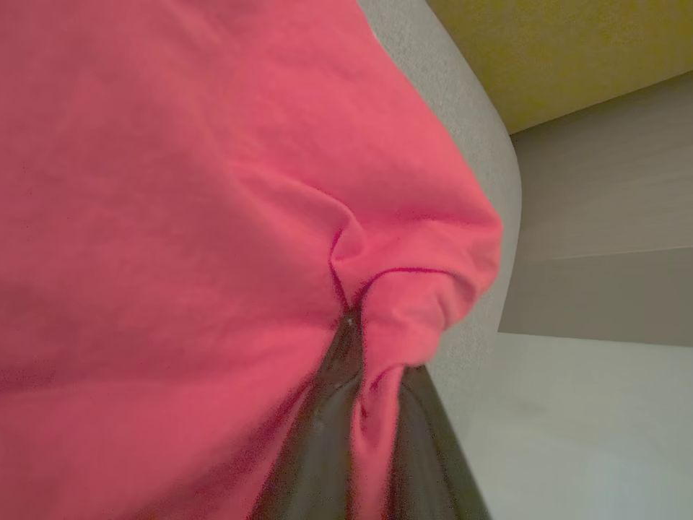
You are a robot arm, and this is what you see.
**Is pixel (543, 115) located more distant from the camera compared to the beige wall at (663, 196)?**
Yep.

